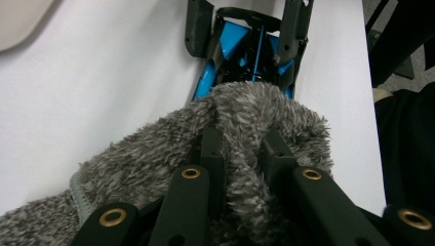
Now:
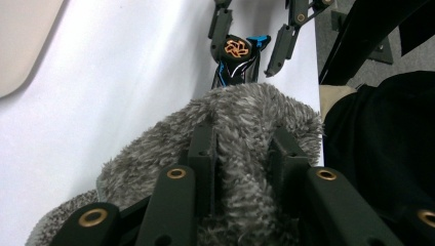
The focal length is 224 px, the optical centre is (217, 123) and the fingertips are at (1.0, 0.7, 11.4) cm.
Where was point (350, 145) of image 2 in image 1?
[394, 150]
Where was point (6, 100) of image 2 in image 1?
[8, 55]
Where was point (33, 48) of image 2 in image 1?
[37, 4]
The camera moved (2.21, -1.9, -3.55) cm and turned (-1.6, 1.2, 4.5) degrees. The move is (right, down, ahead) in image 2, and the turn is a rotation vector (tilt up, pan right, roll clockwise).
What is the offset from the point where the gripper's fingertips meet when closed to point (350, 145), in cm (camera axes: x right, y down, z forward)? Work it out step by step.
Same point in image 1: (394, 150)
Lens distortion: small
With the camera's turn undone = (394, 150) rotated by (1.6, -1.2, -4.5) degrees = (387, 130)
Disparity in x = 387 − 350 = 37 px
Pixels from centre = 387 − 217 = 170 px
Depth = (focal length × move right − pixels from centre × move ahead) / disparity = (224 × 2.21 − 170 × (-3.55)) / 37 = (495.04 − (-603.5)) / 37 = 1098.54 / 37 = 29.7 cm
Right of the camera ≈ 17.8 cm
Down from the camera ≈ 2.9 cm
From the fingertips = (right, down, depth) − fingertips = (17.8, 2.9, 29.7) − (1.0, 0.7, 11.4) = (16.8, 2.2, 18.3) cm
Between the fingers? no
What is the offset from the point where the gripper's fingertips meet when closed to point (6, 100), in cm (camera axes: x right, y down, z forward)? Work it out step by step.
Same point in image 1: (8, 55)
Lens distortion: small
With the camera's turn undone = (8, 55) rotated by (1.6, -1.2, -4.5) degrees = (-8, 64)
Disparity in y = 64 − 100 = -36 px
Pixels from centre = 64 − 123 = -59 px
Depth = (focal length × move down − pixels from centre × move ahead) / disparity = (224 × (-1.9) − (-59) × (-3.55)) / (-36) = (-425.6 − 209.45) / (-36) = -635.05 / (-36) = 17.6 cm
Right of the camera ≈ -16.8 cm
Down from the camera ≈ -1.8 cm
From the fingertips = (right, down, depth) − fingertips = (-16.8, -1.8, 17.6) − (1.0, 0.7, 11.4) = (-17.8, -2.5, 6.2) cm
Between the fingers? no
